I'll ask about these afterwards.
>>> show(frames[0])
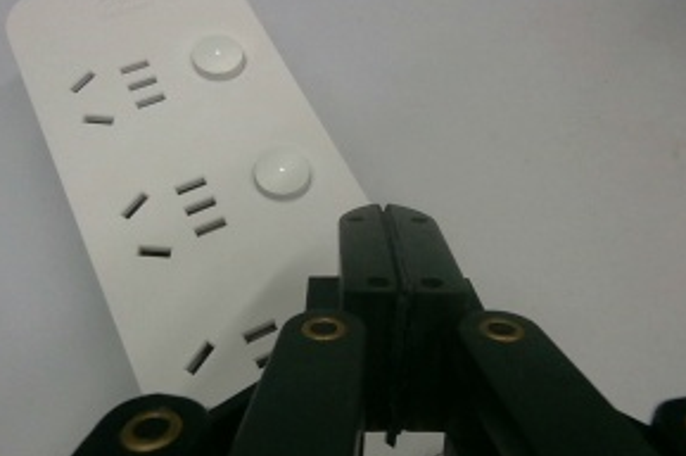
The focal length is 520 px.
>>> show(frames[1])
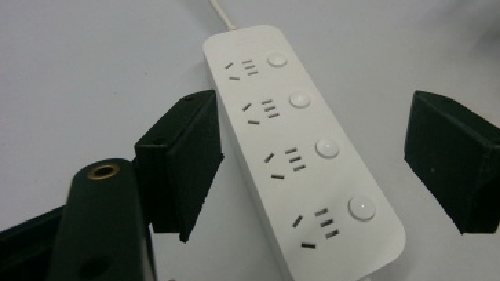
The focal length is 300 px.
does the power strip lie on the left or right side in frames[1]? right
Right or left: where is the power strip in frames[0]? left
